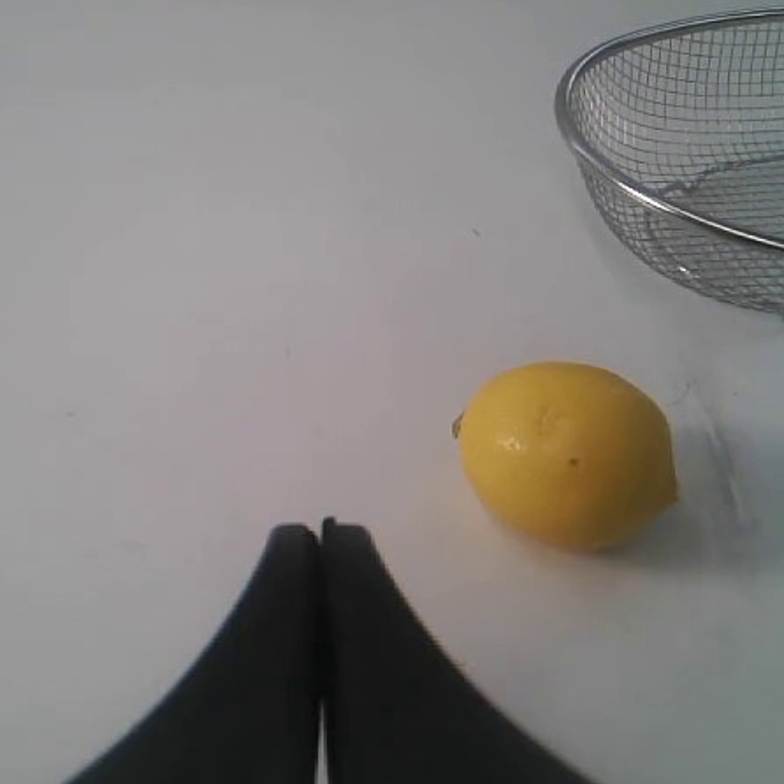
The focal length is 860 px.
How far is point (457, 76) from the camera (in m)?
0.541
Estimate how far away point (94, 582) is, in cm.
26.0
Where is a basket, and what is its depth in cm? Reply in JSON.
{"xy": [718, 130], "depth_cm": 44.0}
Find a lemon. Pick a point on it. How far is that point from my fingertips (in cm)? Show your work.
Where the fingertips would meet: at (319, 587), depth ≈ 12.0 cm
Lemon: at (565, 443), depth ≈ 23.7 cm
Ahead = object depth - fingertip depth = 23.7 - 12.0 = 11.7 cm
Right of the fingertips ≈ 6.9 cm
Down from the fingertips ≈ -0.8 cm
Total distance = sqrt(ahead^2 + right^2 + down^2) = sqrt(11.7^2 + 6.9^2 + (-0.8)^2) = 13.6 cm
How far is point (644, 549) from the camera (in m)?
0.269
